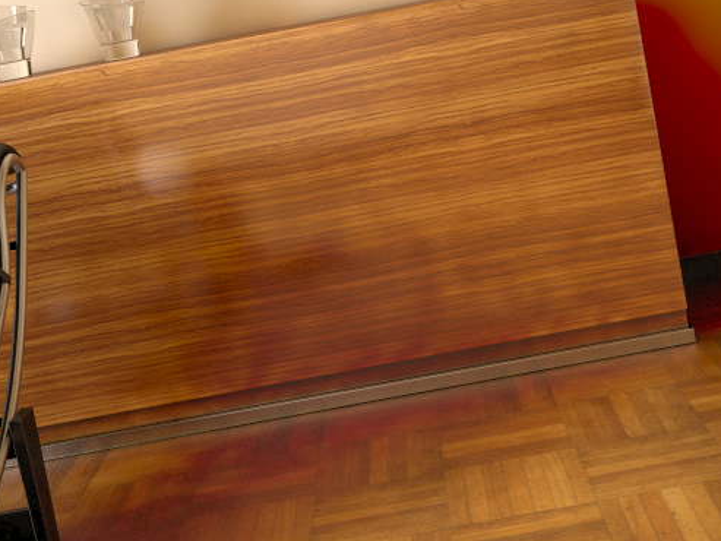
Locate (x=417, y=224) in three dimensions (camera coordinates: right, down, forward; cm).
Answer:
(13, -11, 302)

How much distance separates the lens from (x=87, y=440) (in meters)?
3.16

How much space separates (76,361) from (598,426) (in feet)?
4.02

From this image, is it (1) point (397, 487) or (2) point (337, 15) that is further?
(2) point (337, 15)

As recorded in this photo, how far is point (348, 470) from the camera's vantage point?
8.97 ft

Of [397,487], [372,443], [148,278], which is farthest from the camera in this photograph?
[148,278]

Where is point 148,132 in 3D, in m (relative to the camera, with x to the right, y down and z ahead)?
(-0.49, -0.32, 2.98)

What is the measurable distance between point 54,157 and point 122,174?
0.16 metres

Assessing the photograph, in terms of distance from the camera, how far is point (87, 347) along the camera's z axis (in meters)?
3.10

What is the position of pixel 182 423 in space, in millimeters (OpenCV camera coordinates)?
(-420, 353, 3145)

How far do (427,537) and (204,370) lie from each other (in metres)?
0.92

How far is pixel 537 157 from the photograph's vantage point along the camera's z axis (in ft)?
9.77

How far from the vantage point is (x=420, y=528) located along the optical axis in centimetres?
240

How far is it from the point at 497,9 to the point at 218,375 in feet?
3.53

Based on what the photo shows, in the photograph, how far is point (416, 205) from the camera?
301 cm

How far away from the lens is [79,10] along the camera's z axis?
11.0 feet

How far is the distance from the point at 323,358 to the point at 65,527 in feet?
2.28

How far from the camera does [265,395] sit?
3145 millimetres

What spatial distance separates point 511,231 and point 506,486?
72 centimetres

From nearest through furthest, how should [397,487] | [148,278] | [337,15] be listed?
[397,487] < [148,278] < [337,15]

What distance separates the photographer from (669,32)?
10.9 feet

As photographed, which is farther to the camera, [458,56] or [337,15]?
[337,15]
